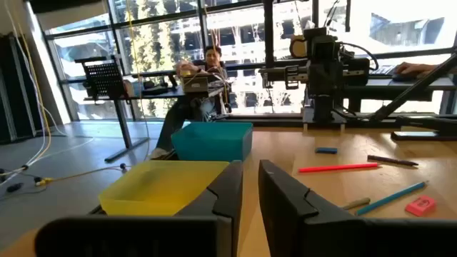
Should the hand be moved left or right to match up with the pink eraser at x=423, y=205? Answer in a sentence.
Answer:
The answer is right.
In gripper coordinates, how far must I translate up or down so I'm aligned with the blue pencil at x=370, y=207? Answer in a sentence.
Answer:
In the gripper's frame, the vertical correction needed to align with the blue pencil at x=370, y=207 is 0.182 meters down.
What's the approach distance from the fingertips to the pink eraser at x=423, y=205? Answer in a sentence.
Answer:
It's 0.193 meters.
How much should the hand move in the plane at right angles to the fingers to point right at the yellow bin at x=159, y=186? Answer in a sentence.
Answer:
You'd go 0.151 meters to the left and 0.202 meters down.
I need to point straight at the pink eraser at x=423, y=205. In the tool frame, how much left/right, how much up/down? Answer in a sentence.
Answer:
To line the gripper up with the pink eraser at x=423, y=205 in its own frame, it should move 0.282 meters to the right and 0.170 meters down.
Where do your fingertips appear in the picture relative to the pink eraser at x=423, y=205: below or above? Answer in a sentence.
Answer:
In the picture, the fingertips are above the pink eraser at x=423, y=205.
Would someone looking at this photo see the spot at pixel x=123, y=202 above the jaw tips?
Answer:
No.
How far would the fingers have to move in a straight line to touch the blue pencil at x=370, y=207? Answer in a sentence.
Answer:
I'd put it at 0.345 meters.
